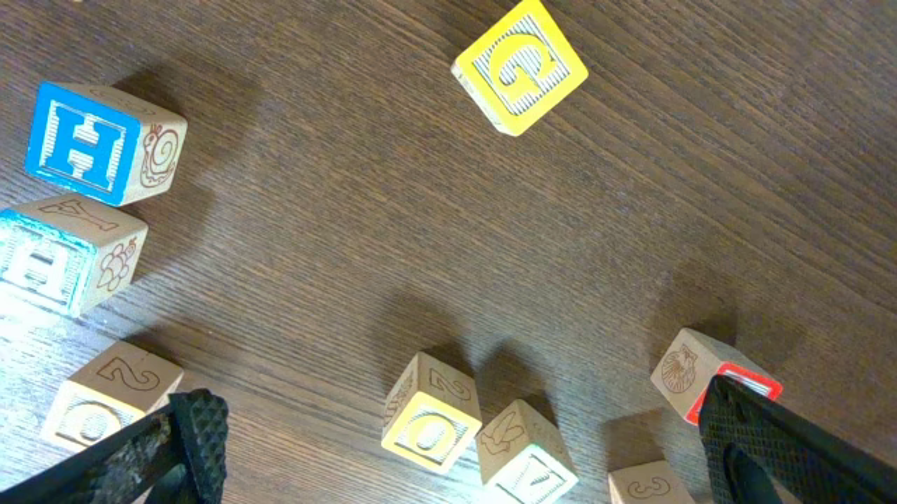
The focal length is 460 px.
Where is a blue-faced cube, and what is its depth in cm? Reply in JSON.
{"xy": [73, 240], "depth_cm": 14.9}
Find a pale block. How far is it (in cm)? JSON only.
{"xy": [119, 387], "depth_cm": 17.3}
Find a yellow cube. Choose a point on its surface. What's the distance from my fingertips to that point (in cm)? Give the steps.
Where the fingertips would meet: at (444, 413), depth ≈ 9.5 cm
Yellow cube: at (519, 70), depth ≈ 13.9 cm
Ahead = object depth − fingertip depth = 13.9 − 9.5 = 4.4 cm
Right of the fingertips ≈ 2.2 cm
Down from the fingertips ≈ -9.0 cm
Distance = √(ahead² + right² + down²) = √(4.4² + 2.2² + (-9.0)²) = 10.3 cm
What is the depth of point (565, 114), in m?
0.174
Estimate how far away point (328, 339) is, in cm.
19.8
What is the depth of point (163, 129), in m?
0.152
